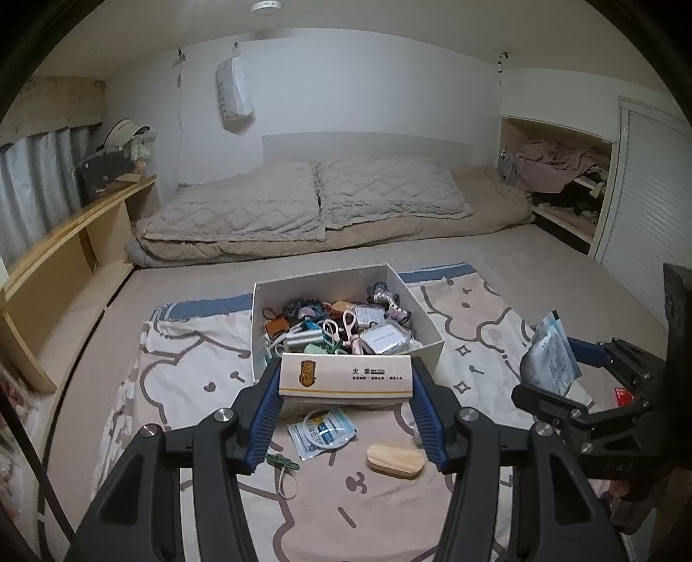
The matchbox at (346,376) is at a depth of 4.1 inches.
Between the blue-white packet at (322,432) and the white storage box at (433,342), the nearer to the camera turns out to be the blue-white packet.
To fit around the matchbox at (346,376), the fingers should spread 0.8 inches.
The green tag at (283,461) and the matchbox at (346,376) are 13.1 inches apart.
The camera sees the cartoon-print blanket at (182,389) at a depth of 17.3 inches.
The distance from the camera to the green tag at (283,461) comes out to 13.3 inches.
